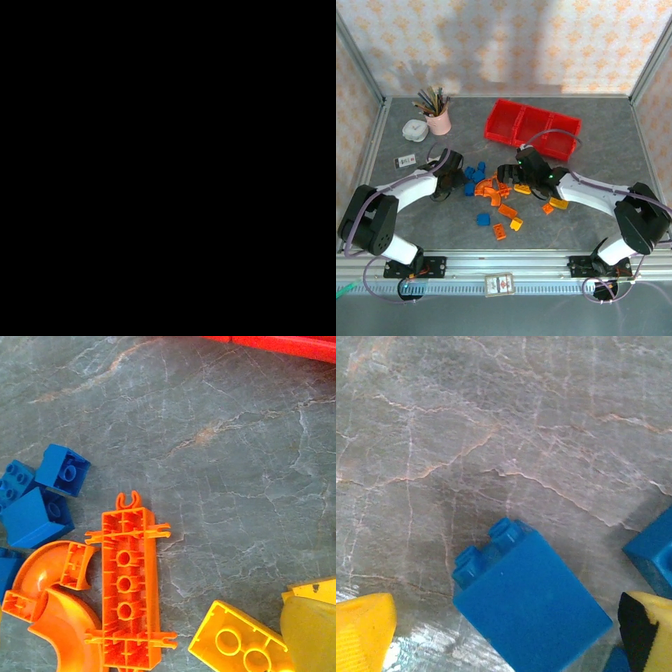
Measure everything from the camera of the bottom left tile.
Find the left/right offset of the yellow brick @ column 241, row 643 relative to the tips of the gripper. Measure in mm. Roughly is fine. Spell it out. Answer: Fifty-three millimetres to the right.
How far should I advance the hand so its fingertips are level with the yellow brick @ column 241, row 643, in mm? Roughly is fine. Spell it out. Answer: Thirty-one millimetres.
In the wrist image, what vertical offset does the yellow brick @ column 241, row 643 have from the end effector's pointing axis, in mm? Roughly is fine. Spell it out. Answer: Fifty-eight millimetres down.
